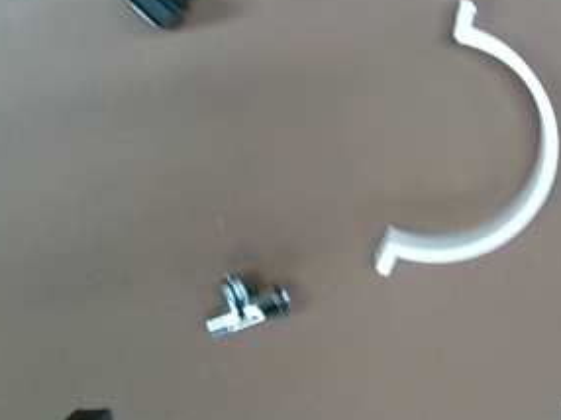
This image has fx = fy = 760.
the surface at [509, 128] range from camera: 498 millimetres
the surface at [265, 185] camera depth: 541 millimetres
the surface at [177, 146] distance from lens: 543 millimetres
